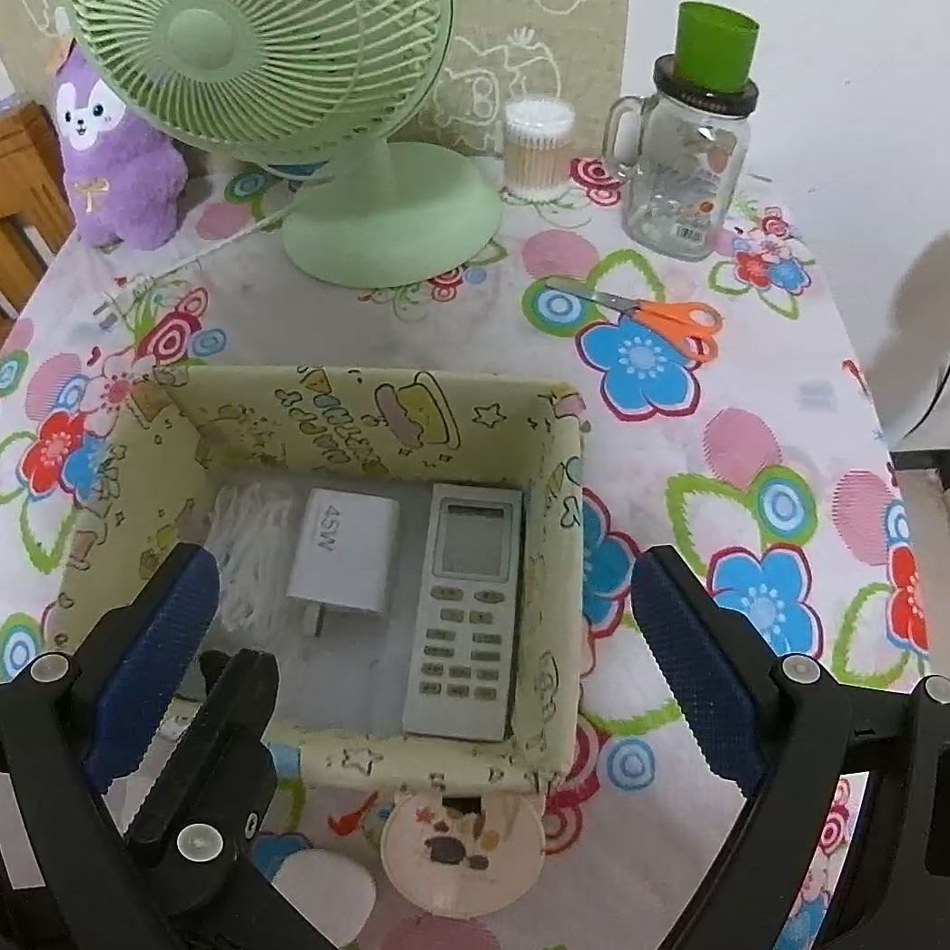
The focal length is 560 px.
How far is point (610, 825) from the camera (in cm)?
19.3
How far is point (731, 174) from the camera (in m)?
0.310
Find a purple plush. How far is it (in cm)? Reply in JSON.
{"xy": [122, 168], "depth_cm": 39.0}
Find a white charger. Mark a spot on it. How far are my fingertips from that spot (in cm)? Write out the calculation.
Where the fingertips would meet: pixel (428, 552), depth ~ 12.9 cm
White charger: pixel (349, 532), depth ~ 25.4 cm
Forward = object depth - fingertip depth = 25.4 - 12.9 = 12.5 cm
Right of the fingertips ~ -3.6 cm
Down from the fingertips ~ 2.6 cm
Distance = sqrt(forward**2 + right**2 + down**2) = sqrt(12.5**2 + (-3.6)**2 + 2.6**2) = 13.3 cm
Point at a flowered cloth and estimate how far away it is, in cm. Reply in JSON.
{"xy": [747, 459], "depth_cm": 28.8}
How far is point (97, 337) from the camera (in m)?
0.395
